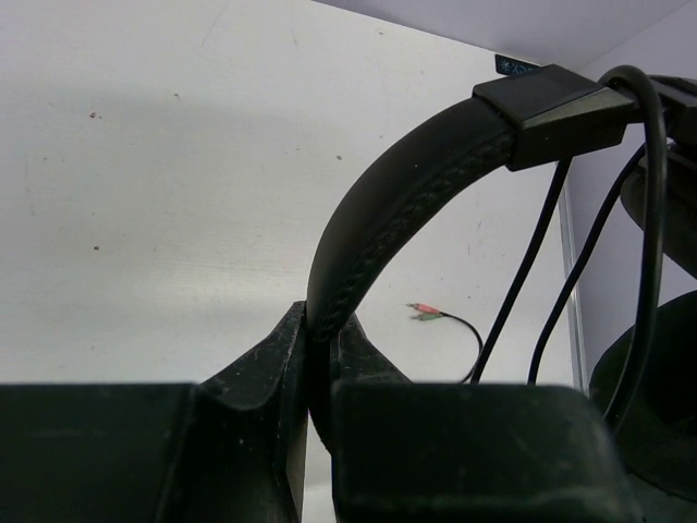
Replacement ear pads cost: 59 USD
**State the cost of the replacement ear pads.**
59 USD

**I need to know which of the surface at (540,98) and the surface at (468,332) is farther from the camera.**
surface at (468,332)

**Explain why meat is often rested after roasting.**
Resting lets the juices settle back into the meat so less runs out when it is sliced.

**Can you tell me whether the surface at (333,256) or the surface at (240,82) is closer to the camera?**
surface at (333,256)

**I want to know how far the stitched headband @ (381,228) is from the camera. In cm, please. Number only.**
9.7

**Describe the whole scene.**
A black headset with a padded, curved band and thin black cables is seen from close up above a scuffed white surface dotted with small specks. A cable with red and green plugs lies on the surface, and the dark fingers of a gripper reach in from the bottom edge.

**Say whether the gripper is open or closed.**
The gripper is mostly closed, with only a narrow gap between its fingertips.

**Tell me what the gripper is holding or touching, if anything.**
It appears to be holding the black padded band of a headset between its fingertips.

